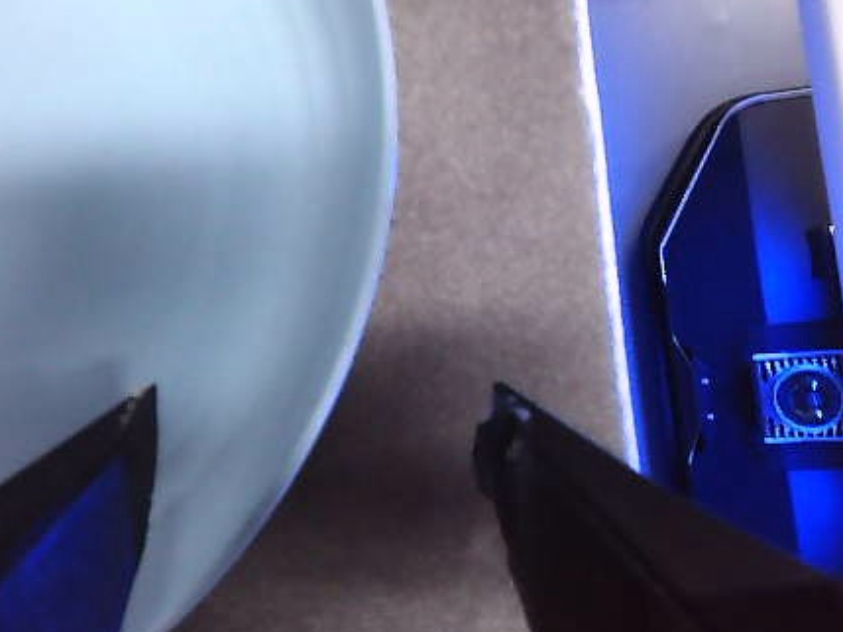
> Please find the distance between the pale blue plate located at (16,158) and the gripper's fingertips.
about 0.101 meters
